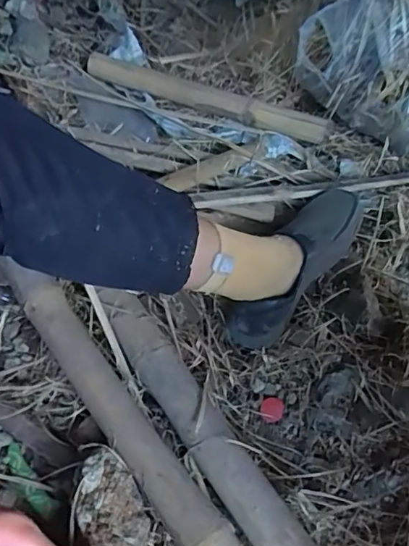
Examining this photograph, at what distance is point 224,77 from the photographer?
0.991 metres

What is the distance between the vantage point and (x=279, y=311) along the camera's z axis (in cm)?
63.2

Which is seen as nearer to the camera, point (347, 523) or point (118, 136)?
point (347, 523)

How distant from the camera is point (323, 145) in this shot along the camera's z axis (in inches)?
34.04

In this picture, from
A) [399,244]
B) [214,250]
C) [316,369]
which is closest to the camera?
[214,250]

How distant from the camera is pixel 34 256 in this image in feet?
1.578

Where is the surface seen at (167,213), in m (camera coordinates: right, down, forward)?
(-0.038, -0.062, 0.543)

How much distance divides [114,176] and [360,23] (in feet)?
1.761

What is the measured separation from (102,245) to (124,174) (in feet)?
0.272

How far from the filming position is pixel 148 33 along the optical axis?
3.574ft

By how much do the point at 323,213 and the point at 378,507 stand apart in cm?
38.7

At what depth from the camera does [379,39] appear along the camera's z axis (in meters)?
0.793

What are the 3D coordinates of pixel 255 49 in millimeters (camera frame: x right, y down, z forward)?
(91, -395, 920)

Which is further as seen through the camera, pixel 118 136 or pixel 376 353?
pixel 118 136

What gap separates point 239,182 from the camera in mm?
792

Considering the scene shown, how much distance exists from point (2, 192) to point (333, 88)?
63.2 cm

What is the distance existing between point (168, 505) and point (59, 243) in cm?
27.5

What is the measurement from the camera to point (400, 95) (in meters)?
0.794

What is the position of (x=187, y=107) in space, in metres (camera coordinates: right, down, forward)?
(-0.028, -0.290, 0.917)

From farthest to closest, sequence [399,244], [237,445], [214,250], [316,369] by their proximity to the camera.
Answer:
[399,244]
[316,369]
[214,250]
[237,445]

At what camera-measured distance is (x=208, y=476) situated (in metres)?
0.530

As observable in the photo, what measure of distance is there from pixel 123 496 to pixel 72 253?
0.245 m

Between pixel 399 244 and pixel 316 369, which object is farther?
pixel 399 244
